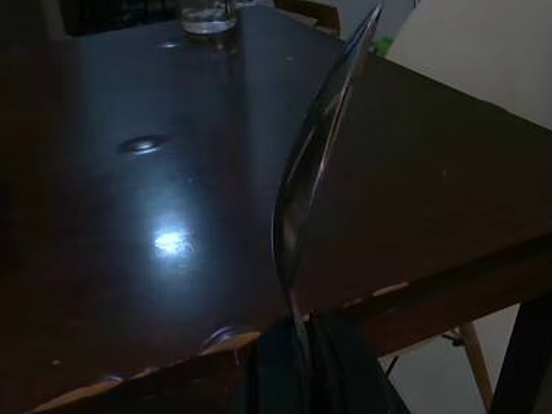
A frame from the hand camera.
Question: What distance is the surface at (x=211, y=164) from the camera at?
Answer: It's about 482 millimeters away.

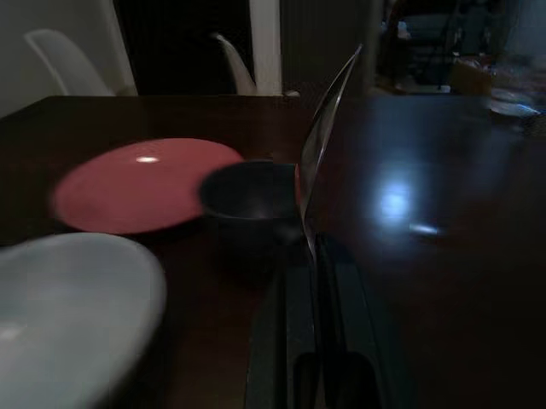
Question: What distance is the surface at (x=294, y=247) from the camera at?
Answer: It's about 88 millimeters away.

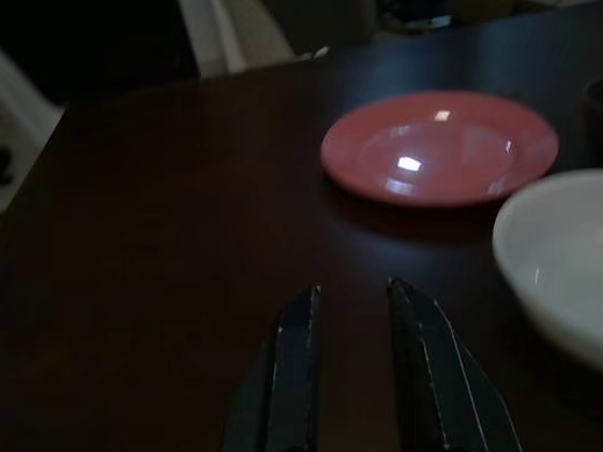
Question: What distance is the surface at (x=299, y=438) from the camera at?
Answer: It's about 65 millimeters away.

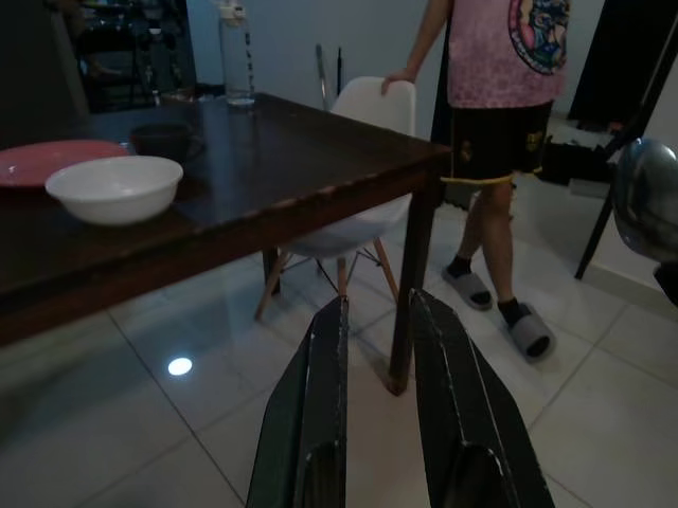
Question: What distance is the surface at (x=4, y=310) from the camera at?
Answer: It's about 429 millimeters away.

